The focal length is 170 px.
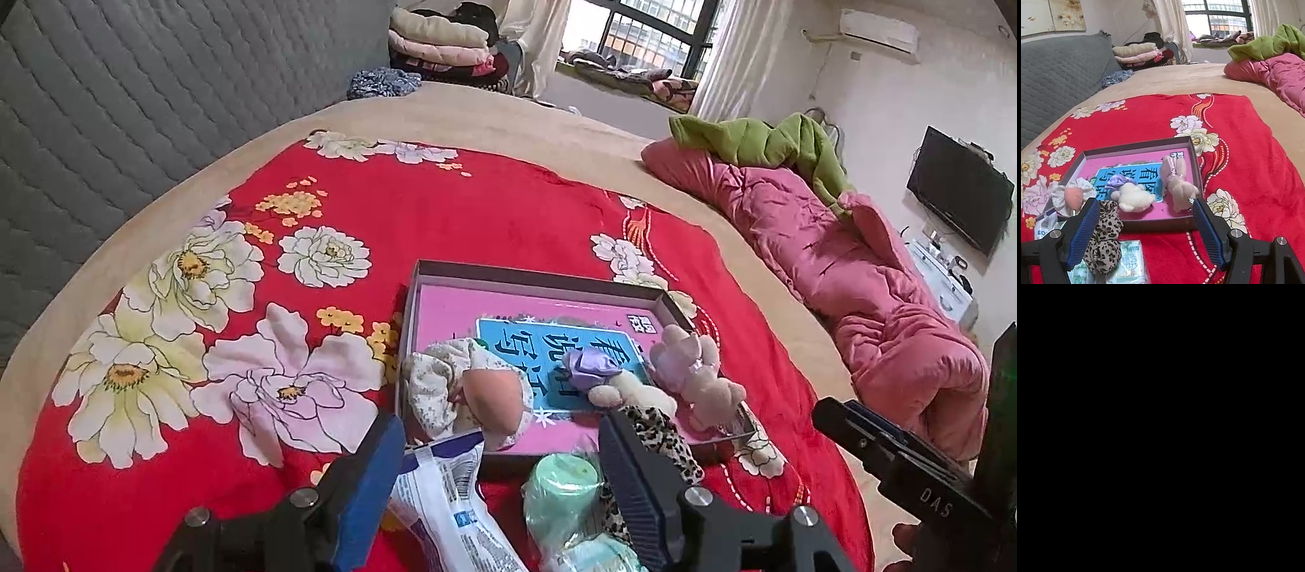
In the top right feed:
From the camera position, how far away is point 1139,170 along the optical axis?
0.363 metres

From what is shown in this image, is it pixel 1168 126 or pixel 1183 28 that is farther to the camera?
pixel 1183 28

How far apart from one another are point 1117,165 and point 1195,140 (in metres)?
0.210

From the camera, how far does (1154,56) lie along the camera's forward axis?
1.732 m

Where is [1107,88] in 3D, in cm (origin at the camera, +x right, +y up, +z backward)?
(-42.4, 42.7, -120.3)

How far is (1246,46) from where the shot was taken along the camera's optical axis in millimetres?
781

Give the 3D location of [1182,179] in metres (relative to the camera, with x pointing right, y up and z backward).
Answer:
(0.030, -0.058, -0.253)

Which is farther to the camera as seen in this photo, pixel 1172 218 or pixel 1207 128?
pixel 1207 128

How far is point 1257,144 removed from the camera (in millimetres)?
371

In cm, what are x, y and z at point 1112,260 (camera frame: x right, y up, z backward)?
(-5.4, -13.3, -14.4)

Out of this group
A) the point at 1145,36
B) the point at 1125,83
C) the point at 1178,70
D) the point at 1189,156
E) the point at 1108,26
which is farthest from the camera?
the point at 1145,36

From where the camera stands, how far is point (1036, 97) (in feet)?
2.239

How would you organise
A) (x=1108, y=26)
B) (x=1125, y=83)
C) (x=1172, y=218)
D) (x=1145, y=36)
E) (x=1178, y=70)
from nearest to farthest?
(x=1172, y=218), (x=1125, y=83), (x=1178, y=70), (x=1108, y=26), (x=1145, y=36)

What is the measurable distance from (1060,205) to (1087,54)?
4.475 ft

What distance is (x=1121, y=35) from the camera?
2268 millimetres

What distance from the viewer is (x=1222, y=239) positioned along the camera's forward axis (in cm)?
6.7

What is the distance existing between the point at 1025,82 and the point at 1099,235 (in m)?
0.898

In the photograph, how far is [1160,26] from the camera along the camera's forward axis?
227.7 cm

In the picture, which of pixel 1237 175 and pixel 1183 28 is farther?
pixel 1183 28

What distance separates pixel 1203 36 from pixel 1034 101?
2865mm

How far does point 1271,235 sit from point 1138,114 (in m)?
0.556

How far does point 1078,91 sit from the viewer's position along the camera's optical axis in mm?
1043

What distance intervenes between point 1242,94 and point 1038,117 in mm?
1039
